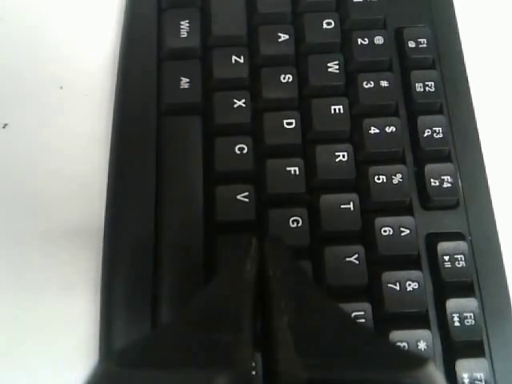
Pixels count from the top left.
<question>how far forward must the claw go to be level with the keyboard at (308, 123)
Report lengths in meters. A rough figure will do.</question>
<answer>0.05 m</answer>
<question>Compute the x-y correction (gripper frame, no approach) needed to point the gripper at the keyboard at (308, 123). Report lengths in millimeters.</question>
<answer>Right 19 mm, up 40 mm</answer>
